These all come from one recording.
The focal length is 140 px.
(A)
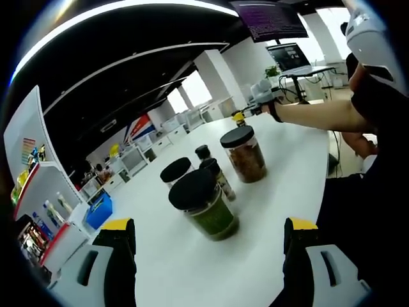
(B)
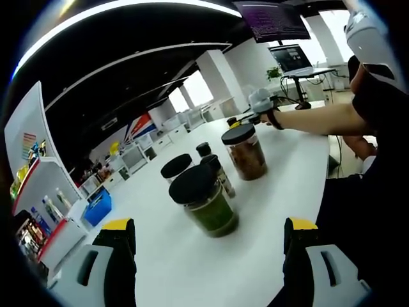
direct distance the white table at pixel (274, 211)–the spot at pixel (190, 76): 243 inches
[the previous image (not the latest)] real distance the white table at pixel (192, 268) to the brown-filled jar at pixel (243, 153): 10 inches
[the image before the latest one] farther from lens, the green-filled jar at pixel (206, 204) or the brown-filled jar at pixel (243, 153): the brown-filled jar
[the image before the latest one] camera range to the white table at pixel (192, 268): 7 inches
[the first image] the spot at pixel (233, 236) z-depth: 9 inches
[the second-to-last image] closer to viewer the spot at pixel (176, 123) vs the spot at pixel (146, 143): the spot at pixel (146, 143)
